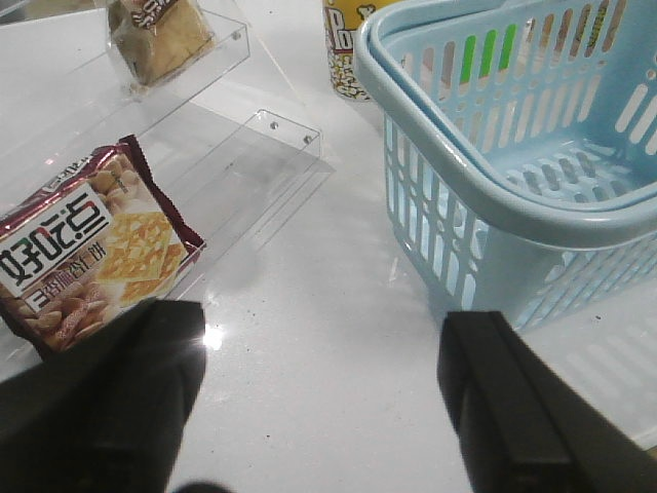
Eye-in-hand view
Say which is more distant from the camera: the point at (524, 303) or the point at (436, 293). Answer in a sentence.
Of the point at (524, 303) and the point at (436, 293), the camera is farther from the point at (436, 293).
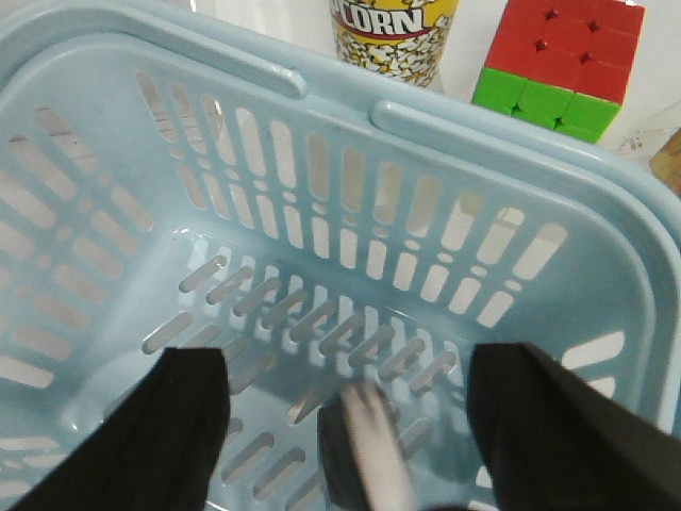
Say which is more distant from the camera: the point at (621, 375) or the point at (144, 242). Answer in a sentence.
Of the point at (621, 375) and the point at (144, 242), the camera is farther from the point at (144, 242).
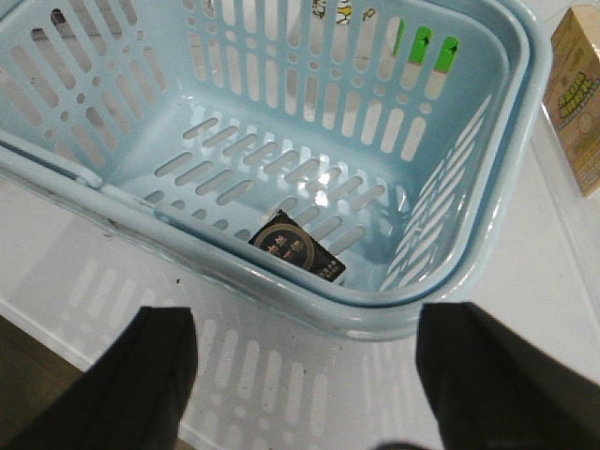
Say which is more distant from the camera: the point at (198, 97) or the point at (473, 402). Answer in a sentence.
Of the point at (198, 97) and the point at (473, 402), the camera is farther from the point at (198, 97).
